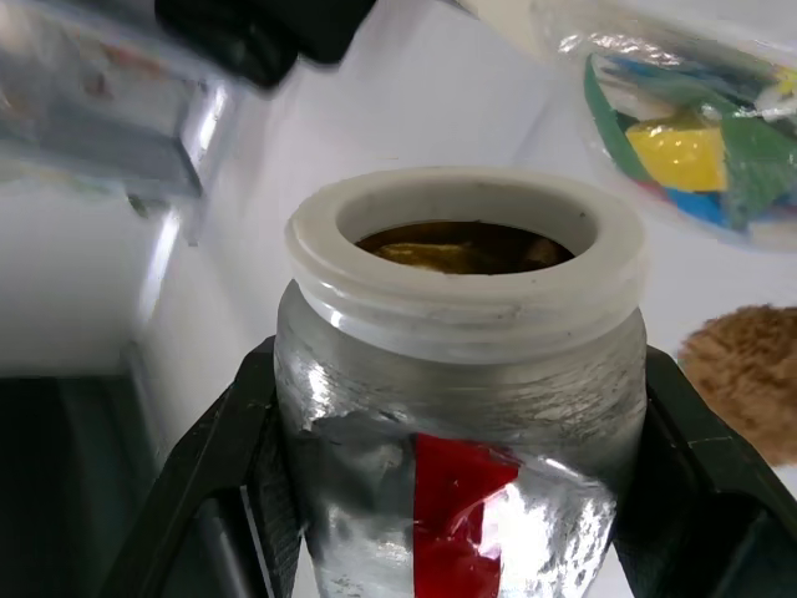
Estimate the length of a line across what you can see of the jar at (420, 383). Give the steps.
Physical size ≈ 4.8 cm
Endpoints: (278, 383), (644, 383)
Apparent size = 644 − 278 = 366 px
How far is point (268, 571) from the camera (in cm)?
6.5
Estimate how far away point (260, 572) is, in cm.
6.4
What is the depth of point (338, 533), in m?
0.07
